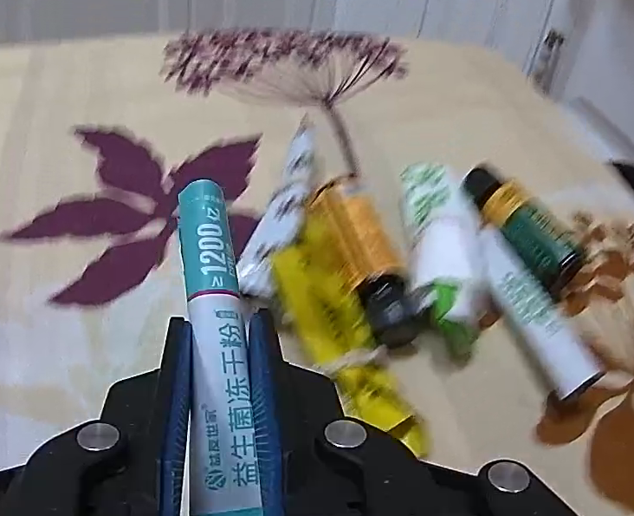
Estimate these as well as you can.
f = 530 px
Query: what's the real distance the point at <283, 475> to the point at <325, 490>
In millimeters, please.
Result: 7 mm.
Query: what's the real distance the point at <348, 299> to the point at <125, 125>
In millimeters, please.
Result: 157 mm.
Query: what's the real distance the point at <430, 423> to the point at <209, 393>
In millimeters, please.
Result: 99 mm.
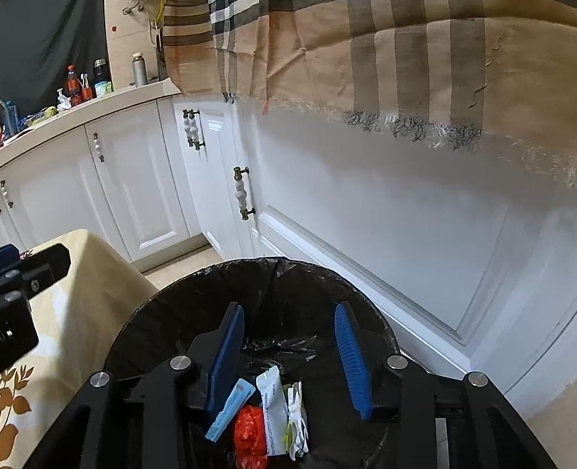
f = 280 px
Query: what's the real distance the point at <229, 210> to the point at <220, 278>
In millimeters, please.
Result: 452 mm.
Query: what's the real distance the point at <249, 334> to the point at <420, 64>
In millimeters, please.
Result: 343 mm.
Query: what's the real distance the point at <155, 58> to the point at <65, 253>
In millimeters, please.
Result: 1421 mm.
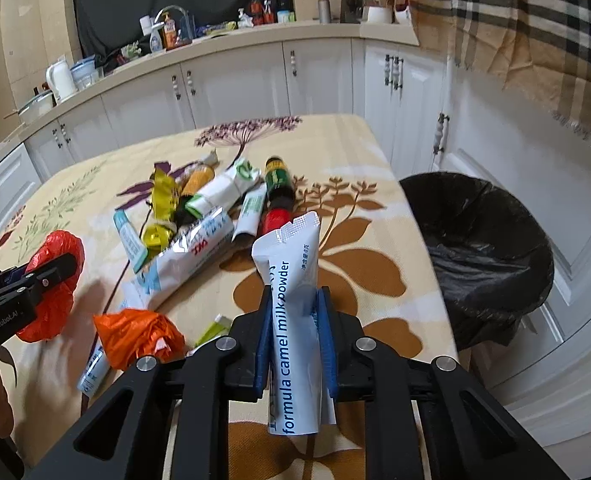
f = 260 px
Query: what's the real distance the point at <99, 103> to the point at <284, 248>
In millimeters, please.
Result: 1349 mm.
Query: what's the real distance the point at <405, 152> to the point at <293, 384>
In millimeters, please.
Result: 897 mm.
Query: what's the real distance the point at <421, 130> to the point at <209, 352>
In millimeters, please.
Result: 812 mm.
